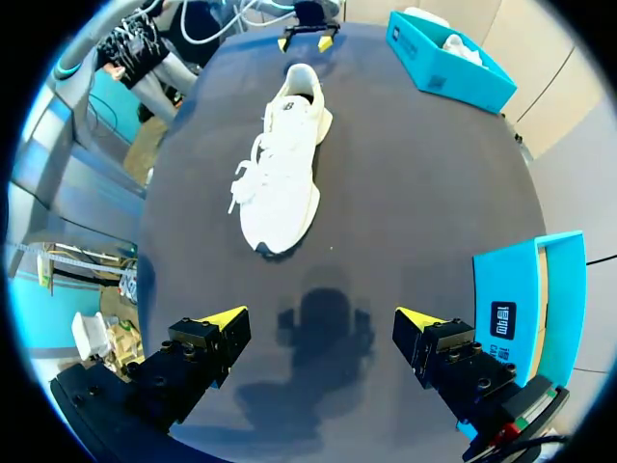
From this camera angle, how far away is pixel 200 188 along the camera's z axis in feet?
1.04

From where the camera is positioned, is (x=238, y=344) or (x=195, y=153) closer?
(x=238, y=344)

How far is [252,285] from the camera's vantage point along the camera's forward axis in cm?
27.9

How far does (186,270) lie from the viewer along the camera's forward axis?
28.4cm

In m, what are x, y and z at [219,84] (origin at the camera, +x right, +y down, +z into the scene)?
(-0.286, -0.424, 0.390)

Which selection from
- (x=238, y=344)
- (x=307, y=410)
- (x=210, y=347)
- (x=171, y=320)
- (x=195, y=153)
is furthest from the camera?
(x=195, y=153)

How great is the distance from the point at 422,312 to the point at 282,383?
238 mm

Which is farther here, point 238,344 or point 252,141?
point 252,141

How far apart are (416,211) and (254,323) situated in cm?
30.1

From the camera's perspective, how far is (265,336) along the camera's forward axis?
26.3cm

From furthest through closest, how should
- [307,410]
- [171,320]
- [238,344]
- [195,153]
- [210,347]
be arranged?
[195,153] → [171,320] → [307,410] → [238,344] → [210,347]

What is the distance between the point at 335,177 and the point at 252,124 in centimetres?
20.9

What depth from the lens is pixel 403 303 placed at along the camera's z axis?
268 mm

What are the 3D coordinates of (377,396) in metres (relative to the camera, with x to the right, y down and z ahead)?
(0.086, 0.249, 0.236)

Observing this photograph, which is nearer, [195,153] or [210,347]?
[210,347]

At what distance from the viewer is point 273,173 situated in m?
0.25

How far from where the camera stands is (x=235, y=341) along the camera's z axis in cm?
8.7

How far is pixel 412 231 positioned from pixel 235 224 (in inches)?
10.81

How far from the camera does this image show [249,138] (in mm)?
336

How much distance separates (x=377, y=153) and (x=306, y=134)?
133 millimetres

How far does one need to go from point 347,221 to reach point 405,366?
243mm

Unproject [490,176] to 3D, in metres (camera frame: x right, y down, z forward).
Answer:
(0.363, -0.132, 0.313)

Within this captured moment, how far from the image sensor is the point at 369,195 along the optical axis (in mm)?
304
